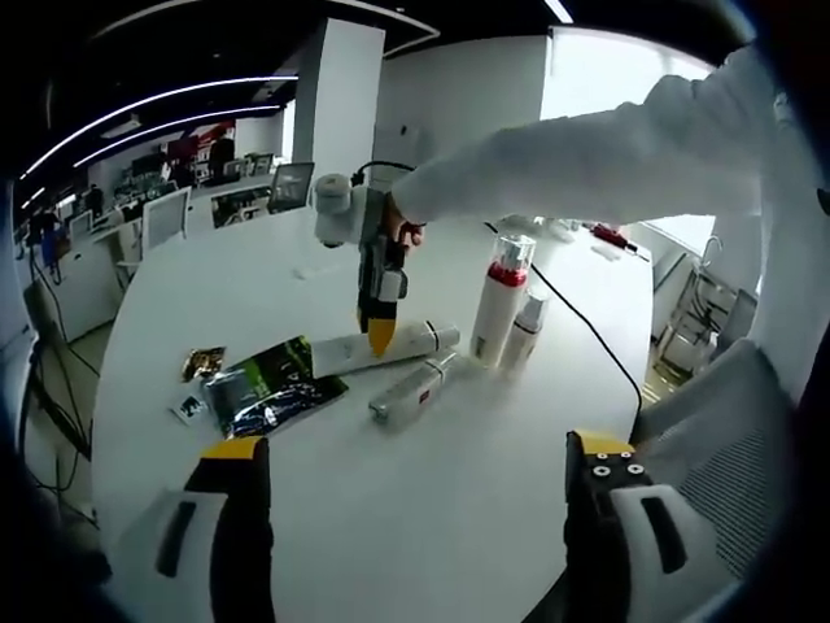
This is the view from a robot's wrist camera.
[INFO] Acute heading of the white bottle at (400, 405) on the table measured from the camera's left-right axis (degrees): 47
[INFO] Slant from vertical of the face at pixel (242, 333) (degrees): 90
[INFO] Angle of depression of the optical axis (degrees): 33
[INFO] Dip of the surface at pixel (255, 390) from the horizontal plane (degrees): 1
